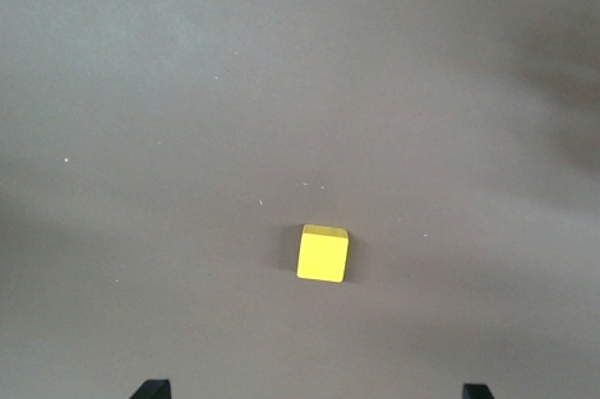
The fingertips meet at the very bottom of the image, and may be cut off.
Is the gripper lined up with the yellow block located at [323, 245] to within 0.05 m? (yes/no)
yes

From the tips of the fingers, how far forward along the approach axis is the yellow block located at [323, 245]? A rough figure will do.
37 cm

